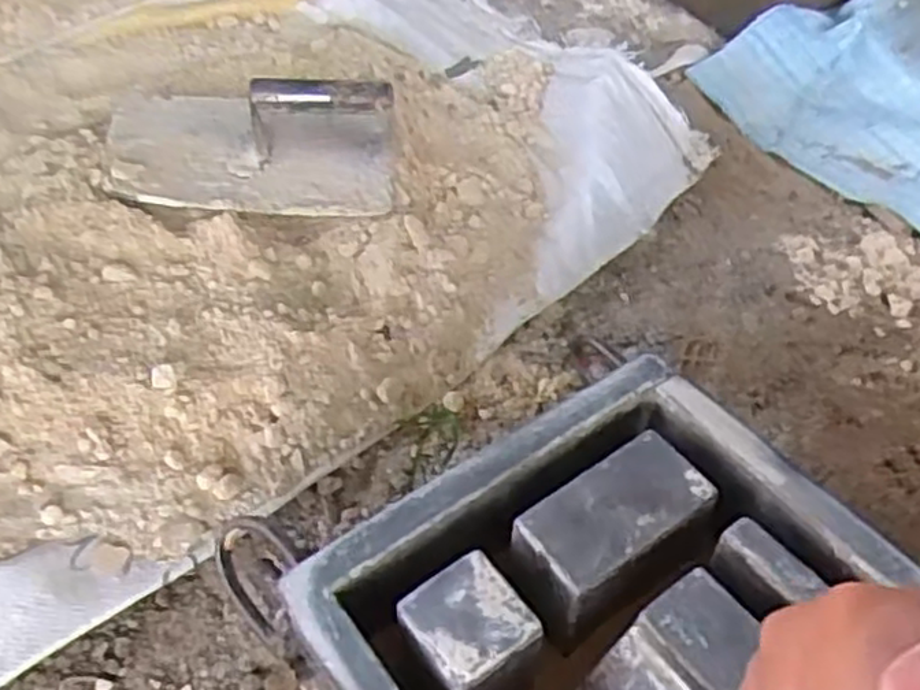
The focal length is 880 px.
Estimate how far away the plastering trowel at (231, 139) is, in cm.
68.5
